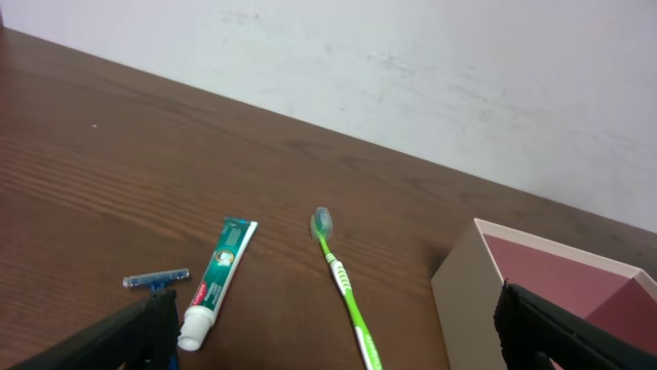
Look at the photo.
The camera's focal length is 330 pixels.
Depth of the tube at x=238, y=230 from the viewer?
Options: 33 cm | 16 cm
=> 33 cm
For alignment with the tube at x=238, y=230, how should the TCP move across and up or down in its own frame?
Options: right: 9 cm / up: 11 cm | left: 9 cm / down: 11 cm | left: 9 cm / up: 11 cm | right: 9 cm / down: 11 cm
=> left: 9 cm / down: 11 cm
